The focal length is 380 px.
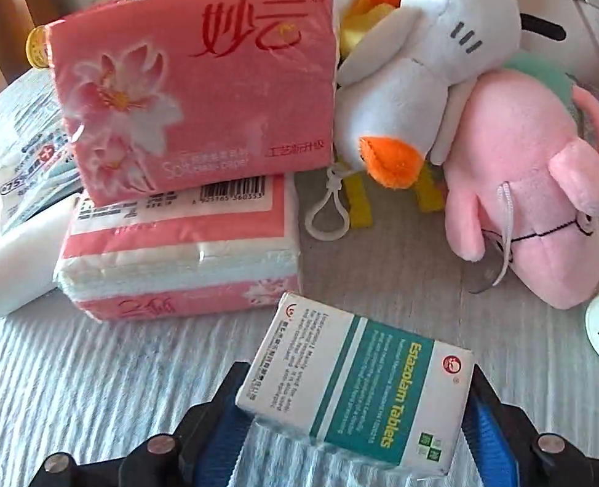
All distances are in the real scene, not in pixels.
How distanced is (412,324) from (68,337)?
7.76 inches

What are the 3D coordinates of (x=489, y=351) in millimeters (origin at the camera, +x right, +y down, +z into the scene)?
(94, 53, 165)

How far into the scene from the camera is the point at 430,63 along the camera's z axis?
13.2 centimetres

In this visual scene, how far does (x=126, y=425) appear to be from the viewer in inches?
6.32

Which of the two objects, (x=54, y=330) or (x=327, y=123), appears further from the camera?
(x=54, y=330)

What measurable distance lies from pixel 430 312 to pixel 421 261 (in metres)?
0.031

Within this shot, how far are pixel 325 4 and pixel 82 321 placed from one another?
0.671 ft

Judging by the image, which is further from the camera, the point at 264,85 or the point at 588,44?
the point at 588,44

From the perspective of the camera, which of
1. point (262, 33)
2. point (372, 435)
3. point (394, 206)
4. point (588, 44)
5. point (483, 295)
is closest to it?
point (372, 435)

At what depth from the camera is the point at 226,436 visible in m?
0.086

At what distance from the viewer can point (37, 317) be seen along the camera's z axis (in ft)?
0.657

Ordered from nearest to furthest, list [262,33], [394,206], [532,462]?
[532,462] → [262,33] → [394,206]

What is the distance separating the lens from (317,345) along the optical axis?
9.7cm

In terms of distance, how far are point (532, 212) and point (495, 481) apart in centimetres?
10.8

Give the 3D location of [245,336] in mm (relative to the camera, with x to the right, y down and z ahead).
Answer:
(-28, 45, 183)

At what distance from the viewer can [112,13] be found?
110 mm

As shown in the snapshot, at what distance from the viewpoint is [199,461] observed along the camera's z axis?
7.1cm

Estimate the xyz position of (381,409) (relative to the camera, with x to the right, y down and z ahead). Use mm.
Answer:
(20, 41, 86)

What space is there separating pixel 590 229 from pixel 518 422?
111 millimetres

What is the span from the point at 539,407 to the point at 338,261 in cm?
13.1

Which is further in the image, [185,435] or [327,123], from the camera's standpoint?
[327,123]

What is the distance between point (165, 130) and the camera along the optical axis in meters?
0.137

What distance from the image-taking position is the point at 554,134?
0.123 metres
